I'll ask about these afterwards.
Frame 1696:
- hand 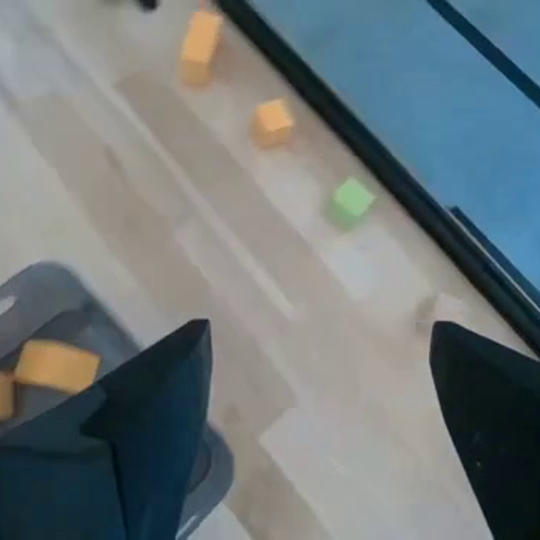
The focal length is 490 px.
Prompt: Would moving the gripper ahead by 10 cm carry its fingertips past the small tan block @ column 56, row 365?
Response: No.

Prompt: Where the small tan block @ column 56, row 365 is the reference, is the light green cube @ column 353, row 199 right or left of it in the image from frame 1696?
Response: Right.

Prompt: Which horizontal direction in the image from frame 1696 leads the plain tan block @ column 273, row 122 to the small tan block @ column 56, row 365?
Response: Left.

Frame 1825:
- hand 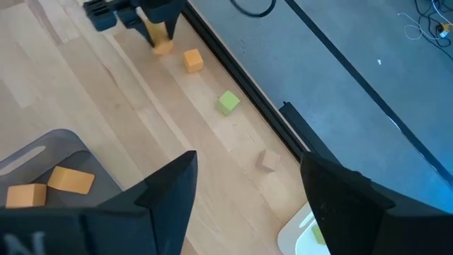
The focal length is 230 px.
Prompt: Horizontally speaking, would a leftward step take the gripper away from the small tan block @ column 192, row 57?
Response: No.

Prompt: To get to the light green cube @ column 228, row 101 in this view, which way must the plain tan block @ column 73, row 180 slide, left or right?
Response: Right.

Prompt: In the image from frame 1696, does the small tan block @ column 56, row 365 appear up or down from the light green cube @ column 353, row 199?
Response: Down.

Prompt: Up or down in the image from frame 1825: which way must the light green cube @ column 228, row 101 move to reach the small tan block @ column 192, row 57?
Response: Up.

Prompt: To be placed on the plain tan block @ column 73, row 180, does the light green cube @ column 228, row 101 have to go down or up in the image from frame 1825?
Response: Down.

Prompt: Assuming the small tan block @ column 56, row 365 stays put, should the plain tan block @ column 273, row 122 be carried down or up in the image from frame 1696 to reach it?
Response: Down.

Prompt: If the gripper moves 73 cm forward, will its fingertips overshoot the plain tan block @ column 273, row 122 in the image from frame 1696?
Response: Yes.

